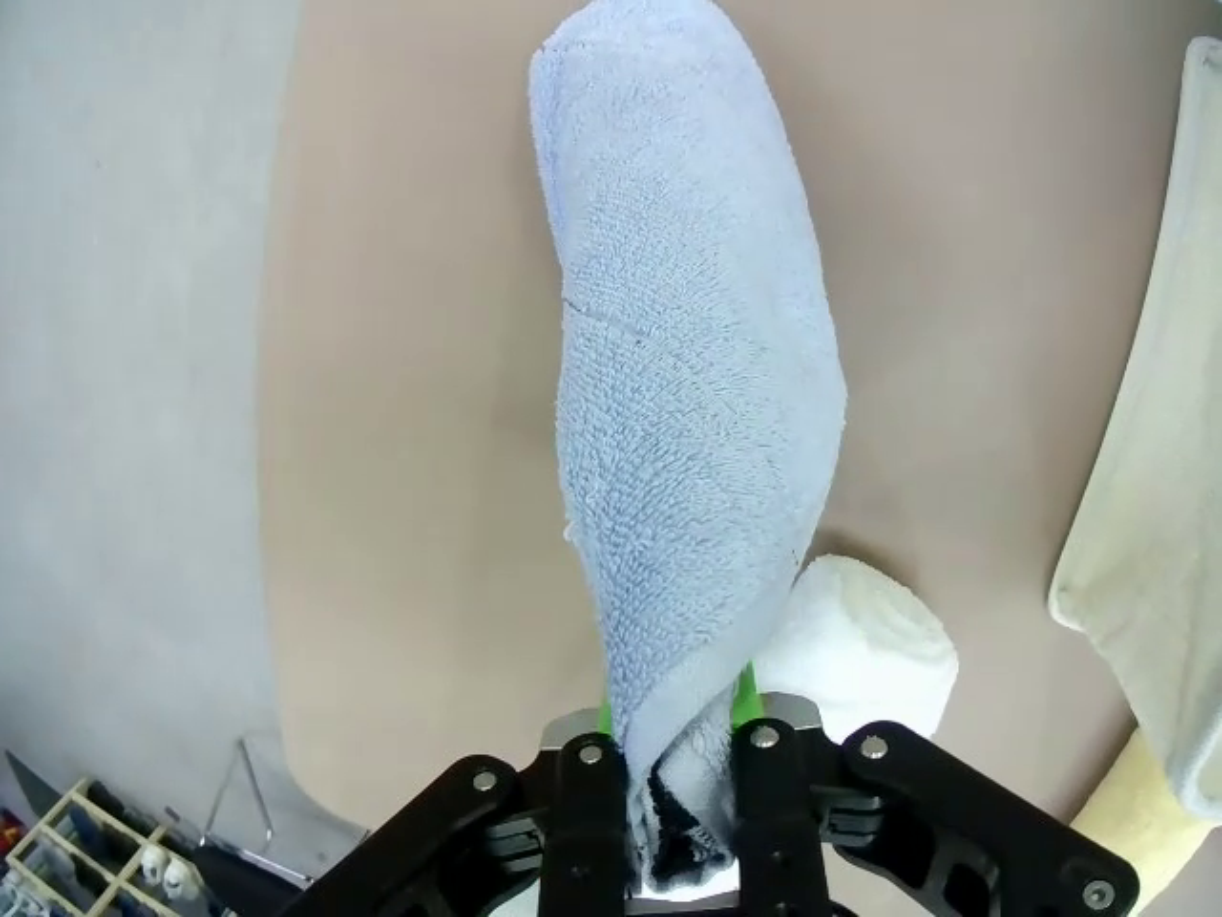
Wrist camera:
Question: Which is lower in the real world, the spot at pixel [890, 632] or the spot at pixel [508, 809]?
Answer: spot at pixel [890, 632]

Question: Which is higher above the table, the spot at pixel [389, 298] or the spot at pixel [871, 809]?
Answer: spot at pixel [871, 809]

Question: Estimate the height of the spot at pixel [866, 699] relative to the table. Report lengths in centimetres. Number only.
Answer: 7.5

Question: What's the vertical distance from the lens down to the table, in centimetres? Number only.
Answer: 26.6

